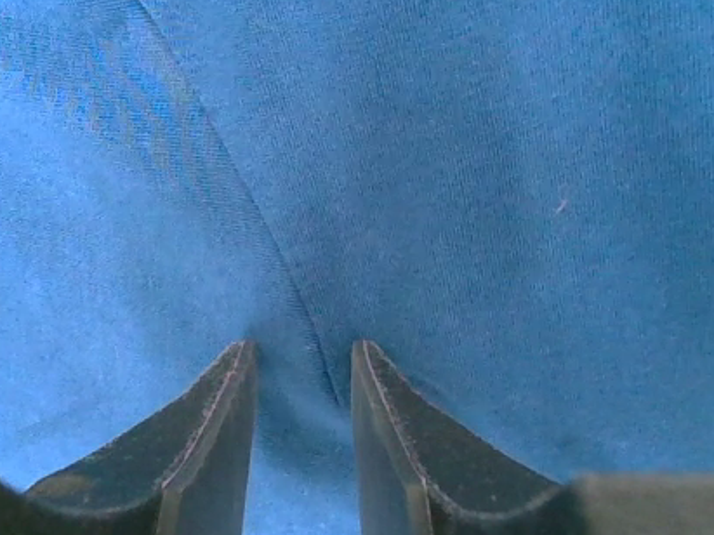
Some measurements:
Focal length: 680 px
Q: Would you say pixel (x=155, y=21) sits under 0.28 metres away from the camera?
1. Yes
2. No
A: 1
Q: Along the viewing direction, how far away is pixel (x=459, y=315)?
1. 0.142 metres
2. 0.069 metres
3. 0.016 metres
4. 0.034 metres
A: 1
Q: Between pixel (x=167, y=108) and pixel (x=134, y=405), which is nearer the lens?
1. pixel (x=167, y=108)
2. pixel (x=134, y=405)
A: 1
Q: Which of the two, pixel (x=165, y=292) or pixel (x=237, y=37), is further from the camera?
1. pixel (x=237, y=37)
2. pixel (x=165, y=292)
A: 2
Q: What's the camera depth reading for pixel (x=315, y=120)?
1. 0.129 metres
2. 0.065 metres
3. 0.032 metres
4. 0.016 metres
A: 1
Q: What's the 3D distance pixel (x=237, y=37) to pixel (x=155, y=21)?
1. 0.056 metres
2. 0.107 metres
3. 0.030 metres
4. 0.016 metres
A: 4
